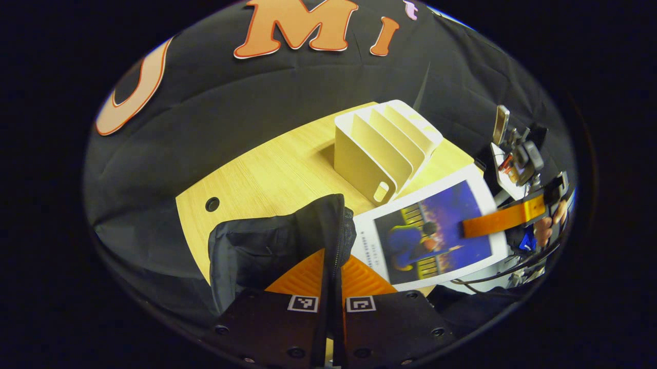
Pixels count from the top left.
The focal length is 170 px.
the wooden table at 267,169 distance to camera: 492 millimeters
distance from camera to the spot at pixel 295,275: 94 millimeters
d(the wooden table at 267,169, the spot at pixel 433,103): 958 millimeters
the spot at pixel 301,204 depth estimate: 421 millimeters
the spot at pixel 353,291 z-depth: 79 millimeters
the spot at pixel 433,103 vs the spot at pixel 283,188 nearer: the spot at pixel 283,188
